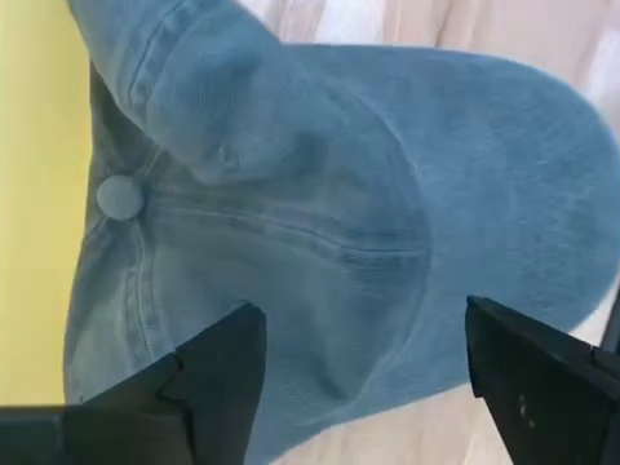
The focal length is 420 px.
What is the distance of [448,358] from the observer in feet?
0.533

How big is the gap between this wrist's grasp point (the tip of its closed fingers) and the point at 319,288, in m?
0.032

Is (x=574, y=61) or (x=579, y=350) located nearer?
(x=579, y=350)

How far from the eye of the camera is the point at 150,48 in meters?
0.109

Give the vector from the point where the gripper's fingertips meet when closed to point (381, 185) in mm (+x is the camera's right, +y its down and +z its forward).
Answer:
(9, -35, 24)

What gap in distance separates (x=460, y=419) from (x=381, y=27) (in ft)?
0.578

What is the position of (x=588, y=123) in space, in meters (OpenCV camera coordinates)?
(0.101, -0.039, 0.147)

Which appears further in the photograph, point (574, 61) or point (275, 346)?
point (574, 61)

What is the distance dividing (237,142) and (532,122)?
10.5 cm

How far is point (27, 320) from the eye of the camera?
0.175 meters

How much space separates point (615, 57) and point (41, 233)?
25.9 centimetres

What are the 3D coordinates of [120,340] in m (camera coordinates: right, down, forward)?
(-0.065, 0.037, 0.145)

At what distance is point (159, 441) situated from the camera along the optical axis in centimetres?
5.3

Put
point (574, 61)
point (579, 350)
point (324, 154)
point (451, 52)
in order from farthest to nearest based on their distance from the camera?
point (574, 61) → point (451, 52) → point (324, 154) → point (579, 350)

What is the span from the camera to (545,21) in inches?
7.05

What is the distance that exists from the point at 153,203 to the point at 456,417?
15.8 centimetres

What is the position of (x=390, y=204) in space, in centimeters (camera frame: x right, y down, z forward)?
(2.6, -0.9, 13.4)

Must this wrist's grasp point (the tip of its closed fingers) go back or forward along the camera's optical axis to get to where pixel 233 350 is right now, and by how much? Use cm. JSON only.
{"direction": "back", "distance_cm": 3.0}

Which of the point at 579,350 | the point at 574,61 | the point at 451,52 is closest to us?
the point at 579,350

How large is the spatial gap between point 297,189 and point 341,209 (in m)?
0.015

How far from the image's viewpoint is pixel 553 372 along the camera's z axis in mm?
69

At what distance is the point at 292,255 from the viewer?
138 mm

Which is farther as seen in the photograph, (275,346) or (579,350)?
(275,346)

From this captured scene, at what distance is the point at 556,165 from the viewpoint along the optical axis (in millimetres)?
147

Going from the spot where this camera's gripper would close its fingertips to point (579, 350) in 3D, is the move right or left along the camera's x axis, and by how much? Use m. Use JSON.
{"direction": "right", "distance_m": 0.034}

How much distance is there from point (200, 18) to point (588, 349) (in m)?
0.113

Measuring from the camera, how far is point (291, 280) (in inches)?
5.54
